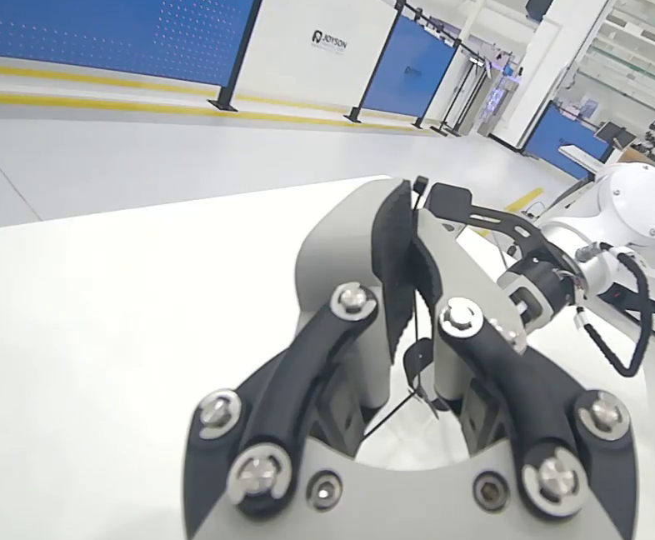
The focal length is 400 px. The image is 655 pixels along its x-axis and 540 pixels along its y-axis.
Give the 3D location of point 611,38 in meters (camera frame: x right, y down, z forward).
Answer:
(3.783, -3.099, 4.372)

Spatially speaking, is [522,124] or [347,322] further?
[522,124]

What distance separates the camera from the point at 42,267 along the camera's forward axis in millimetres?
358

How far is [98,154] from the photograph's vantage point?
1.683m

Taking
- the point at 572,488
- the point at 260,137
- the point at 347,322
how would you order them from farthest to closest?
the point at 260,137 → the point at 347,322 → the point at 572,488

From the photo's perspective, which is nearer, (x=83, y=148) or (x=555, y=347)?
(x=555, y=347)

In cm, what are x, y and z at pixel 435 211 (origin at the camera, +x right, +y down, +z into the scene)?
(8.3, -4.5, 30.1)

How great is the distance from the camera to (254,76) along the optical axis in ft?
8.509

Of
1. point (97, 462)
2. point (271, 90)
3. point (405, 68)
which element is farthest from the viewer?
point (405, 68)

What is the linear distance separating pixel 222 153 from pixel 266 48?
3.053 feet

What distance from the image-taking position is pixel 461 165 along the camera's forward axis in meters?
3.651

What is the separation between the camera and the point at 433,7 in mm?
4816

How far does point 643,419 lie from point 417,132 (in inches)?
160.54

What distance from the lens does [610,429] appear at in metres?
0.064

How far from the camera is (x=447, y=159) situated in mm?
3627

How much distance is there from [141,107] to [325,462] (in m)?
2.432

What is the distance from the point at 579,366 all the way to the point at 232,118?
8.122 feet

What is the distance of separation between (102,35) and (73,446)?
217.6 cm

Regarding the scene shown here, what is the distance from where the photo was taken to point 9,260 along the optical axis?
1.156ft

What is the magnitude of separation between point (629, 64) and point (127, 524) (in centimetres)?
645.8

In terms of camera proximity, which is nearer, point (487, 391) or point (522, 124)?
point (487, 391)

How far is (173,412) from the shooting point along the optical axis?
298mm

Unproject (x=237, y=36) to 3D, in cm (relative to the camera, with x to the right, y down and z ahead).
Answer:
(-53.4, -134.7, 225.0)
